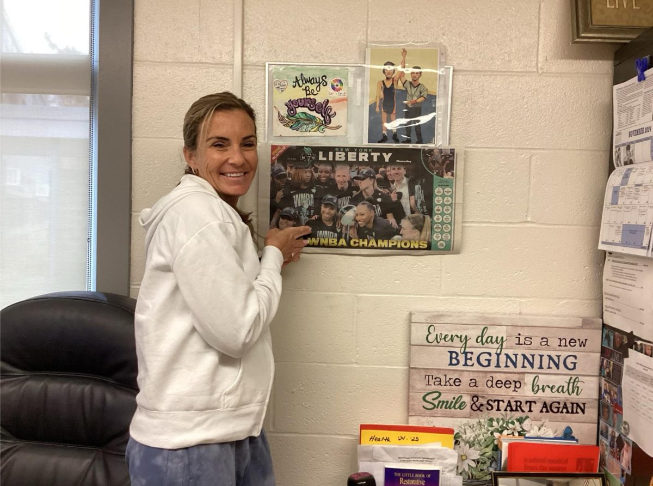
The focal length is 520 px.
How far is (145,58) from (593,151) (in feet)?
4.42

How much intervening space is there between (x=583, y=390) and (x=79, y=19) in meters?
1.89

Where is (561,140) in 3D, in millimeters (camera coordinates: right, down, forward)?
(693, -301, 1533)

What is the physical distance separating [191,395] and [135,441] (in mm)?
195

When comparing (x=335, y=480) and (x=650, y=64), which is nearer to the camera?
(x=650, y=64)

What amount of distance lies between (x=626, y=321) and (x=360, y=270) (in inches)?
28.6

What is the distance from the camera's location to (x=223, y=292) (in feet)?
3.41

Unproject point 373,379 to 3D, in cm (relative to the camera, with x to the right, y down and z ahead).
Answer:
(14, 41, 157)

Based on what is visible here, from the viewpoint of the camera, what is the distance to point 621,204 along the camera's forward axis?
1380mm

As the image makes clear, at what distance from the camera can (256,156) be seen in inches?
51.8

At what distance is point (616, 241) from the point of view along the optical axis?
139 cm

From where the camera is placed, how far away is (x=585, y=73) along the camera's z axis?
4.98 ft

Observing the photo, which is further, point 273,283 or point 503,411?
point 503,411

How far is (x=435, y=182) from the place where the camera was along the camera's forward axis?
5.01 feet

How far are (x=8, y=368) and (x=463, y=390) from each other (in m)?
1.23

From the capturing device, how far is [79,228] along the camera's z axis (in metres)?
1.63

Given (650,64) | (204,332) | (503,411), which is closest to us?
(204,332)

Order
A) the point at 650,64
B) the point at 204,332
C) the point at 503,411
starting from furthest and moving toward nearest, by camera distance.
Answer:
the point at 503,411 > the point at 650,64 > the point at 204,332

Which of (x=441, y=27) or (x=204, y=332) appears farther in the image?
(x=441, y=27)

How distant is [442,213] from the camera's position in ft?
5.03

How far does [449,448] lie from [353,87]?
1.06 metres

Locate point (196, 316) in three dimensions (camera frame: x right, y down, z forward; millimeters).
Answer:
(-263, 150, 1056)

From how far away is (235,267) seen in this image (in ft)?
3.46
